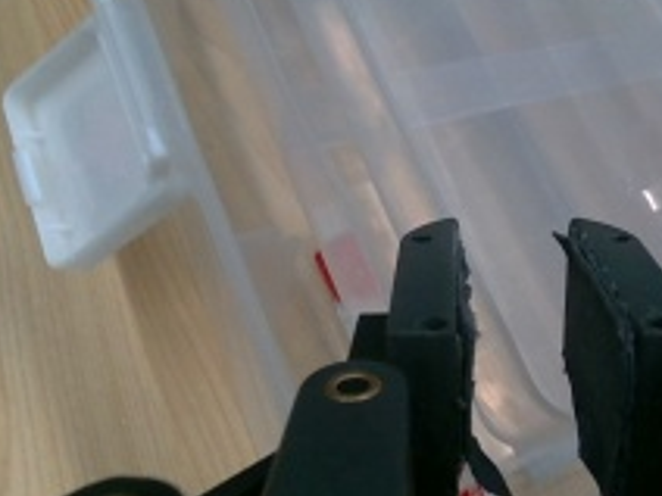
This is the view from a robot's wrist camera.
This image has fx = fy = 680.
How far does point column 273, row 266 lie from the point of view of this shot, in meters? No need to be exact. Answer in JSON.

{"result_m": 0.28}

Find the depth of point column 160, row 173. Use meters. No need to be exact. Answer in JSON.

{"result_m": 0.19}

Tell which is farther away: the white latch at pixel column 85, row 160 or point column 366, row 366. Answer in JSON.

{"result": "white latch at pixel column 85, row 160"}

Are the camera and point column 26, row 173 separated by more than 0.4 meters? Answer in JSON.

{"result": false}

Quick check: how far is point column 95, row 288 from the white latch at pixel column 85, row 160, in meters? No need to be exact. Answer in JSON.

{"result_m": 0.07}

Work out how far point column 366, row 366 is from point column 207, row 276. Use meters. No need to be exact. Answer in JSON.

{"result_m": 0.21}

Judging from the image, how far is point column 39, row 394 from point column 26, row 173, in meters? No need to be exact. Answer in JSON.

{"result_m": 0.08}

